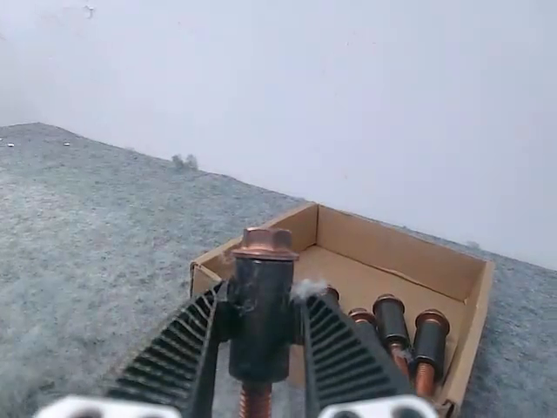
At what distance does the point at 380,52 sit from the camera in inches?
15.17

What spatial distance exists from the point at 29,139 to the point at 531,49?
2.010 feet

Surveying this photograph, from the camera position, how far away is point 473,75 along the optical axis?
35.9 centimetres

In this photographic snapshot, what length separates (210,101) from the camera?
0.481m

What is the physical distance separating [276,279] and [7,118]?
73.5 cm

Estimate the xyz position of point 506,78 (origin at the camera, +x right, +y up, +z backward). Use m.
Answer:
(0.195, 0.116, -0.349)

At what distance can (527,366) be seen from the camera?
0.801ft

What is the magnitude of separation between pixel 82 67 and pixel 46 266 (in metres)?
0.379

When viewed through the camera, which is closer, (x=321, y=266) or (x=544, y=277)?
(x=321, y=266)

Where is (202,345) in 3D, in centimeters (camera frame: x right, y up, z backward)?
(-2.0, -3.1, -9.1)

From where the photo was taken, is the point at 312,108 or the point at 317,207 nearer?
the point at 317,207

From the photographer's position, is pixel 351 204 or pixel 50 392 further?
pixel 351 204

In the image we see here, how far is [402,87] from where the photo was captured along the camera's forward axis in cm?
38.7

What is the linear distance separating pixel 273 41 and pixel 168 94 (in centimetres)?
16.2

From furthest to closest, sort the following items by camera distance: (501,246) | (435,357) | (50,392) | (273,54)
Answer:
1. (273,54)
2. (501,246)
3. (435,357)
4. (50,392)

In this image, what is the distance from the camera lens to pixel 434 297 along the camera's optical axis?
0.299 m

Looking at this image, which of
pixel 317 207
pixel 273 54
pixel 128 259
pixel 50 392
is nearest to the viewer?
pixel 50 392

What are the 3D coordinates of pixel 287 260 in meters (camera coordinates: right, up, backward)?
(0.000, -0.014, -0.109)

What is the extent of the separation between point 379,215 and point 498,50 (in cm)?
19.1

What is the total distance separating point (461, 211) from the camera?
39.9cm

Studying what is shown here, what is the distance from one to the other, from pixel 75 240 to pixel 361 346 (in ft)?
0.970

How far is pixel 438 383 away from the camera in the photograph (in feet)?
0.691

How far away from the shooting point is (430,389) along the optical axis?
20.2 cm
